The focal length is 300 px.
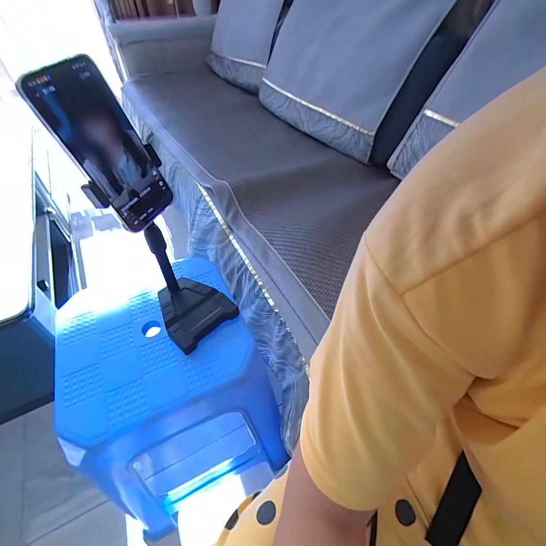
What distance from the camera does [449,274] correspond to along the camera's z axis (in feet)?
0.470

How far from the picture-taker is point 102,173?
29.3 centimetres

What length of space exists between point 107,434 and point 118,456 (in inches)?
2.16

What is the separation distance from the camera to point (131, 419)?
38.1 centimetres

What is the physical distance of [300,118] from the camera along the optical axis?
1078 millimetres

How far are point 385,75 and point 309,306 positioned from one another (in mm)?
640

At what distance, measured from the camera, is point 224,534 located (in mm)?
289

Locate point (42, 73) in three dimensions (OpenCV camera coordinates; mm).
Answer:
(-186, -161, 241)

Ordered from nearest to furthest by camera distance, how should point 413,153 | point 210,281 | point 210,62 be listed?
point 210,281, point 413,153, point 210,62

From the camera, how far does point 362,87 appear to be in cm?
80.3

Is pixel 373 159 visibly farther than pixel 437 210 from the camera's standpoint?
Yes

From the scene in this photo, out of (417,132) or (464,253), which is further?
(417,132)

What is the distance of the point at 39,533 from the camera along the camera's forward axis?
0.645 m

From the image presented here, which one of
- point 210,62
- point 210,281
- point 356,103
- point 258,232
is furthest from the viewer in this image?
point 210,62

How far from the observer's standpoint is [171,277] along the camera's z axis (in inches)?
18.66

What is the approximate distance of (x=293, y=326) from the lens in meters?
0.520

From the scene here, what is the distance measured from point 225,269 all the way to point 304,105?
0.688 meters

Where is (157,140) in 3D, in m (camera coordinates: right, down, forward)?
(-0.410, -0.470, 1.059)

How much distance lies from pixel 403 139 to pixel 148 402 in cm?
79.7

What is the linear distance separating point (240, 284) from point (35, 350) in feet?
1.387

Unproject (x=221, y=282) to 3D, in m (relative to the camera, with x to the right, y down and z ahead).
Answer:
(-0.094, 0.016, 0.546)

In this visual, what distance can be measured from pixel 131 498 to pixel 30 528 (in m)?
0.361

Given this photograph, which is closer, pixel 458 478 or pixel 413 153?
pixel 458 478
